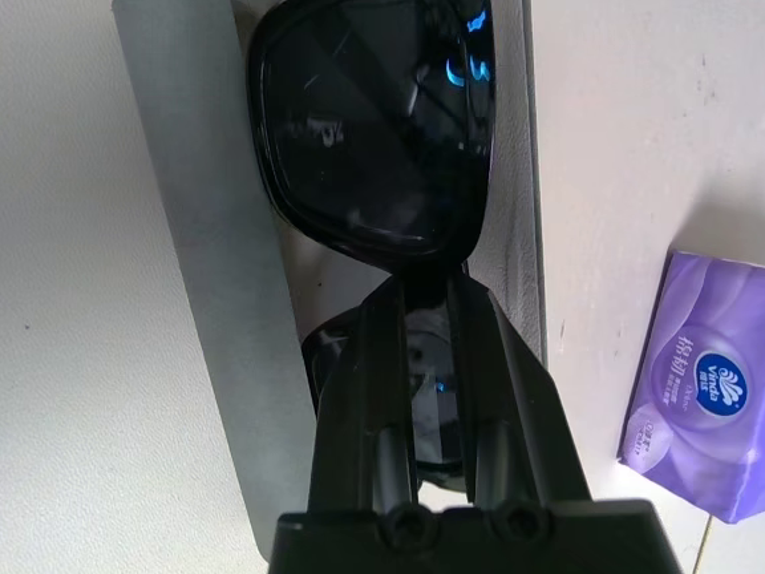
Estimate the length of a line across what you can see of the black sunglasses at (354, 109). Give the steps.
True size ≈ 5.3 cm
Opposite edges: (250, 109), (494, 109)
Size in the image = 494 - 250 = 244 px
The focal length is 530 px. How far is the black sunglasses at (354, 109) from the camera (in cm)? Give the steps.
Distance = focal length × true size / size in the image = 530 × 5.3 / 244 = 11.5 cm
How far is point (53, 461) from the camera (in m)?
0.14
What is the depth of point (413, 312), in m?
0.12
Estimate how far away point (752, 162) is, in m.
0.31
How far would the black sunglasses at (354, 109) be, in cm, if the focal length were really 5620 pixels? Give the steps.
Distance = focal length × true size / size in the image = 5620 × 5.3 / 244 = 122.1 cm
